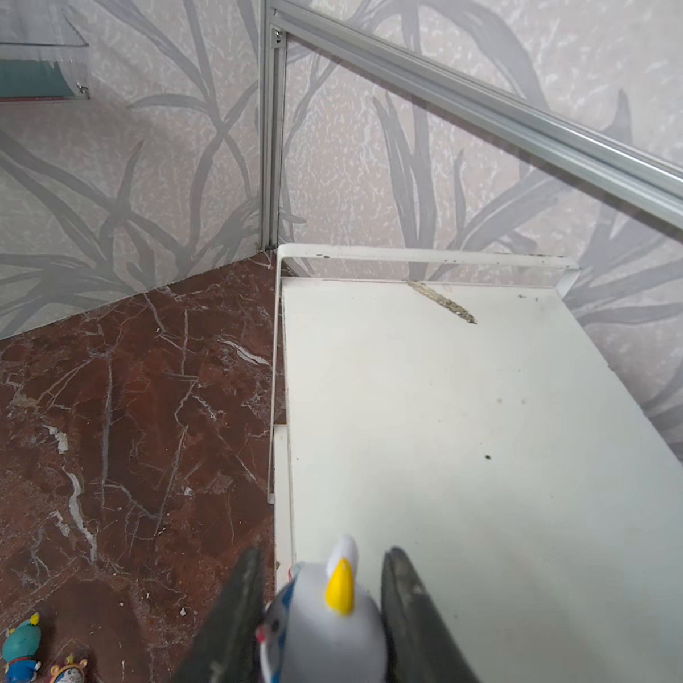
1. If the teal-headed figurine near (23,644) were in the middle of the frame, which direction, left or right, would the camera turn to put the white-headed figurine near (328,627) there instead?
right
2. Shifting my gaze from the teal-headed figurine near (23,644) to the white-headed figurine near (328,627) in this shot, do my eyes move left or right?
right
